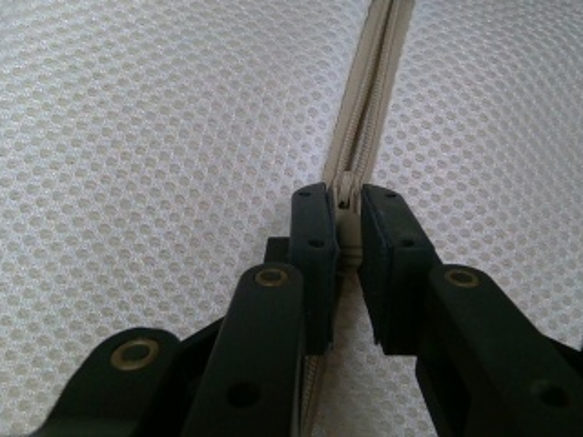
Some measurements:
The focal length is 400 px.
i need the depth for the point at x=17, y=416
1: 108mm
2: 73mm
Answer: 1: 108mm
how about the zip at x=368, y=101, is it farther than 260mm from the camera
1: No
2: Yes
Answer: 1: No
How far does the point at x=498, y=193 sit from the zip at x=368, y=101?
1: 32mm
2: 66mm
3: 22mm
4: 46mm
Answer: 4: 46mm
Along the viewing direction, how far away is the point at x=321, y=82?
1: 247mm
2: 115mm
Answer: 2: 115mm
